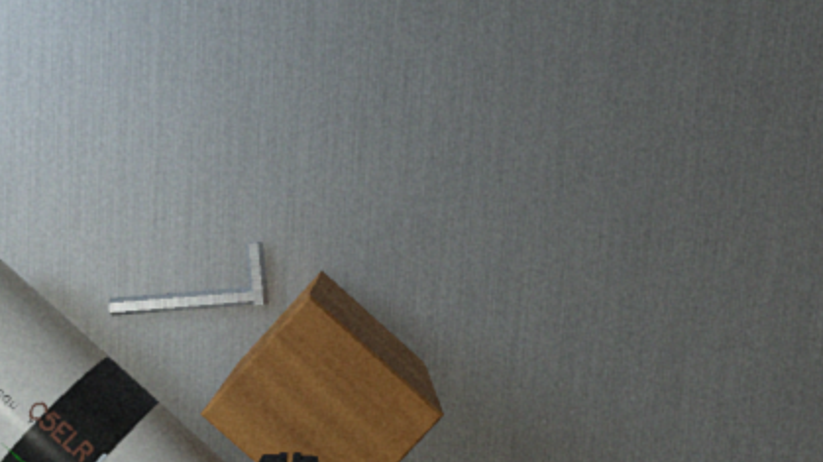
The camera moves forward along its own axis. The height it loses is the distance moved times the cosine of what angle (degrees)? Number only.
4
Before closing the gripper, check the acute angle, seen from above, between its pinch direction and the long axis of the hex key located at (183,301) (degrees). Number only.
7
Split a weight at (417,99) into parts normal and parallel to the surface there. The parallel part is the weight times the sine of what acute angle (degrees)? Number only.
0
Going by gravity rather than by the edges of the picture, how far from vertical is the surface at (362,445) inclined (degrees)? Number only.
90
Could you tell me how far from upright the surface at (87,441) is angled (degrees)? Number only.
66
